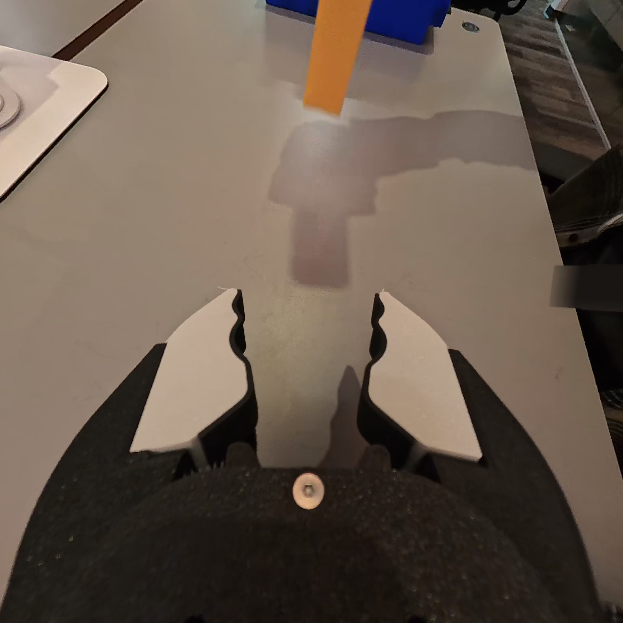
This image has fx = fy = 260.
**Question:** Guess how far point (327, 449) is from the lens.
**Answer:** Roughly 172 millimetres.

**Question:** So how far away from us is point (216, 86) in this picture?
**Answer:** Approximately 318 millimetres.

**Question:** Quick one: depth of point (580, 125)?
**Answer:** Approximately 1885 millimetres.

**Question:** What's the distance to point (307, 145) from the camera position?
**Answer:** 296 millimetres or so.

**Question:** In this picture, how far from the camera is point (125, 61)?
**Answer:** Roughly 315 millimetres from the viewpoint.

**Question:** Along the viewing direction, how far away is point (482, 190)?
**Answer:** It's 302 millimetres away.

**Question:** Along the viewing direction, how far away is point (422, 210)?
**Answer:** 276 millimetres.

